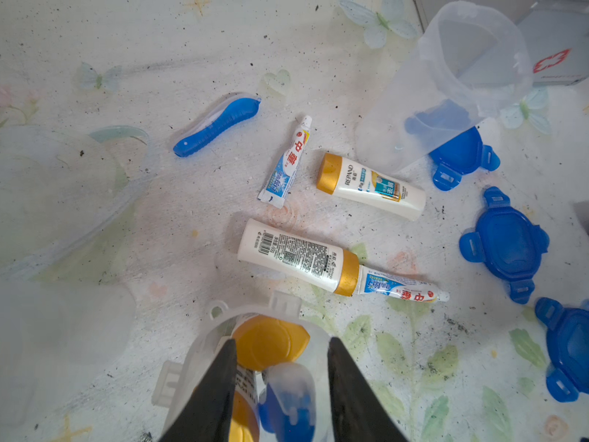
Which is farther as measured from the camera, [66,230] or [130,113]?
[130,113]

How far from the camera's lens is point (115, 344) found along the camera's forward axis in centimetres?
20.9

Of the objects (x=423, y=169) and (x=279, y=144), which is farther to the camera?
(x=423, y=169)

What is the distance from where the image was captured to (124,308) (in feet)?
0.706

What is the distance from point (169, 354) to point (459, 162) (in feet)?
1.219

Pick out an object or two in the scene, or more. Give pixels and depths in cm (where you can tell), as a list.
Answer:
- blue toothbrush (290, 405)
- gold-capped bottle (265, 345): 12.7 cm
- toothpaste tube (402, 290): 25.4 cm
- label-up bottle (371, 187): 26.1 cm
- barcode-up bottle (295, 254): 23.0 cm

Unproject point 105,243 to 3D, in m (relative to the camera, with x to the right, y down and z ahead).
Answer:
(-0.174, 0.019, 0.222)

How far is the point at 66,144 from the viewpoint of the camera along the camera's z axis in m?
0.232

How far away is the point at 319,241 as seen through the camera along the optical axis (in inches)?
10.38

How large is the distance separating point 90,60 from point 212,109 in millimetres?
142

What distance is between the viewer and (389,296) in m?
0.254

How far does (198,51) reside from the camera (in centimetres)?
28.0

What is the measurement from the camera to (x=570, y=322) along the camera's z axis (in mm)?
301

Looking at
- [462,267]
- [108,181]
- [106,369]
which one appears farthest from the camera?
[462,267]

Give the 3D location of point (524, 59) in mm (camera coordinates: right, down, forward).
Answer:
(169, -111, 185)

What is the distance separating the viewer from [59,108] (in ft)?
0.778

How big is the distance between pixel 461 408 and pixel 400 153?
24.7 cm

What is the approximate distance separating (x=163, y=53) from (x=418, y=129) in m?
0.281
